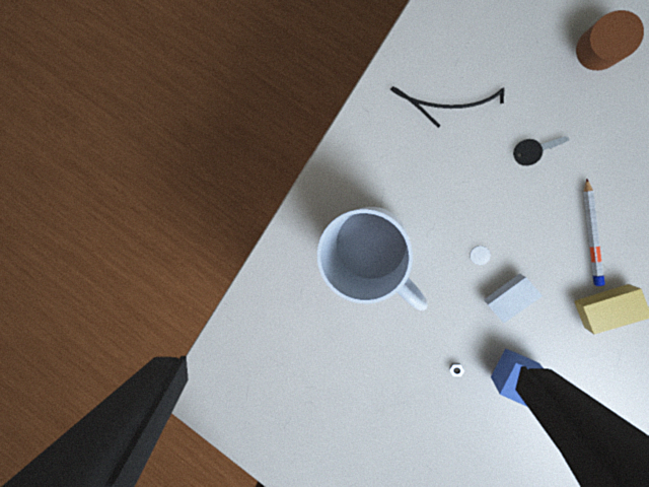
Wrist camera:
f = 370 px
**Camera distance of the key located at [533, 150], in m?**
About 0.366 metres.

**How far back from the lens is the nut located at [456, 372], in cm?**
About 40.8 centimetres.

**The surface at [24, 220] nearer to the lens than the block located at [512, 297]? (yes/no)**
No.

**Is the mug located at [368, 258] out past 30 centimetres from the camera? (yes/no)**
Yes.

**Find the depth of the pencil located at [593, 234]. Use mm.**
About 361 millimetres.

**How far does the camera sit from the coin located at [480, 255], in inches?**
About 15.3 inches.

